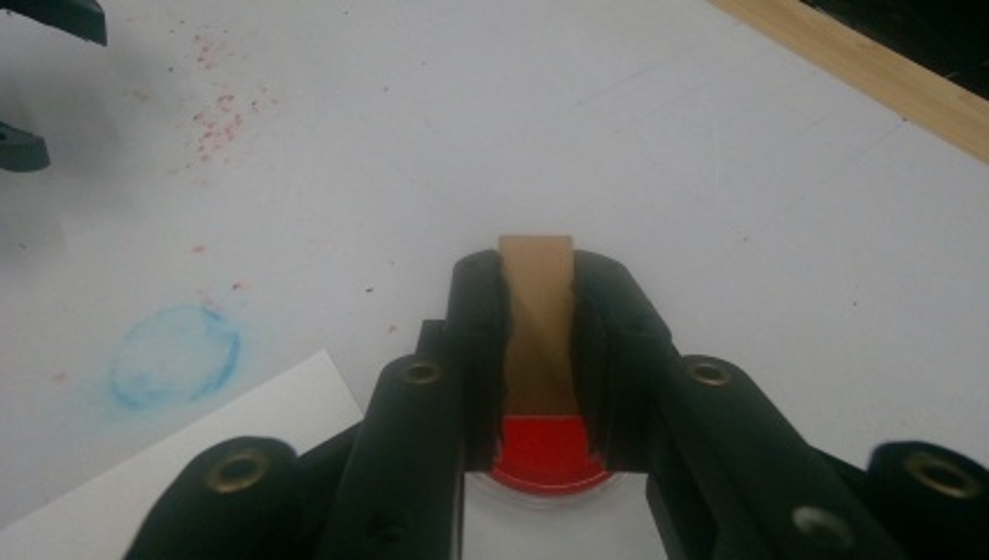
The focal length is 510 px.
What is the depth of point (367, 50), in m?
0.311
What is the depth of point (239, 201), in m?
0.244
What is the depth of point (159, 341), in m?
0.204
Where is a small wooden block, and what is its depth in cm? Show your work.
Position in the image: (537, 257)
Edges: (536, 235), (541, 413)
Size in pixels = sqrt((541 - 536)^2 + (413 - 235)^2) = 178 px
Actual size ≈ 3.5 cm
Distance from the camera = focal length * actual size / size in pixels = 510 * 3.5 / 178 = 10.0 cm
